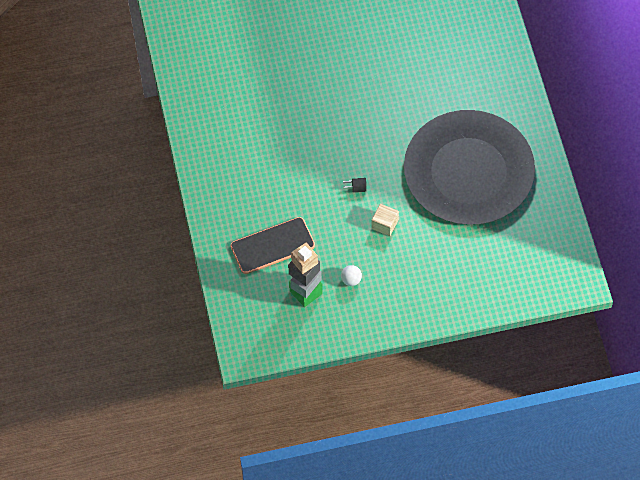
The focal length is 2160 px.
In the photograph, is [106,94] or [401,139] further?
[106,94]

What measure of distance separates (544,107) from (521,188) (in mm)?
202

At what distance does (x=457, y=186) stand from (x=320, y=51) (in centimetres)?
41.7

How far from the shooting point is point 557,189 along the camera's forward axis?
167.22 inches

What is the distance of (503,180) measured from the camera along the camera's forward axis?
4253 mm

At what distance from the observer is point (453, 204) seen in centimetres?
422.7

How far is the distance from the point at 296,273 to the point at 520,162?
534 mm

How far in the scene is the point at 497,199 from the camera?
4.230 meters

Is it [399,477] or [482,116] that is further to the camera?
[482,116]

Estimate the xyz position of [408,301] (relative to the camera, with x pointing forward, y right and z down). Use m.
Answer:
(4.141, 0.170, 0.118)

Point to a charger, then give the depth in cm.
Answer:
[357,185], 422.6 cm

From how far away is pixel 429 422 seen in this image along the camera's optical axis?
366.4 cm

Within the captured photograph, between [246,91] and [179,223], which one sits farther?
[179,223]

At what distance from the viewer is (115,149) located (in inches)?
202.17

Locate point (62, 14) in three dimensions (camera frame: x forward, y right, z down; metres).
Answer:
(5.311, -0.634, -0.555)

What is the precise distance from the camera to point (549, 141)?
4.297 meters

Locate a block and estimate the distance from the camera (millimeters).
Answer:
(384, 219), 4177 millimeters

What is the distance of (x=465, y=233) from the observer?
4.206 metres

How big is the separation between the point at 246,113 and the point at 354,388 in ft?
2.662
